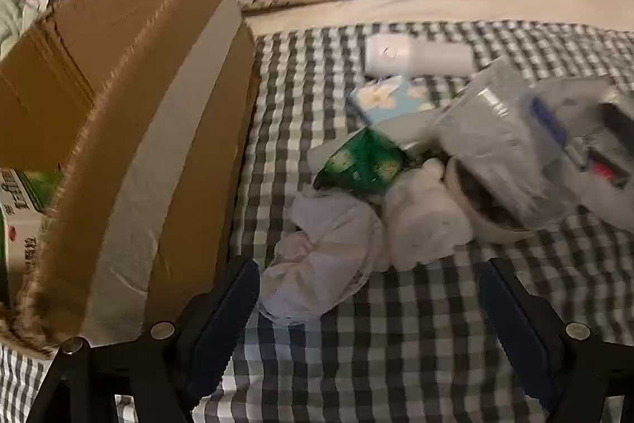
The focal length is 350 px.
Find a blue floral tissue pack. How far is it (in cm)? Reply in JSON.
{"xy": [391, 101], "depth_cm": 27.0}
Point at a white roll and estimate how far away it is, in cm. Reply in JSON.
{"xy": [425, 224], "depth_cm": 18.7}
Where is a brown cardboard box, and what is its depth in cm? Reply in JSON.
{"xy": [117, 134], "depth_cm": 10.4}
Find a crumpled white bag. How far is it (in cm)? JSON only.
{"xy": [324, 263], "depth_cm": 18.5}
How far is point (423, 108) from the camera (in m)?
0.266
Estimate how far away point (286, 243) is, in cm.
20.3
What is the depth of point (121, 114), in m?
0.107
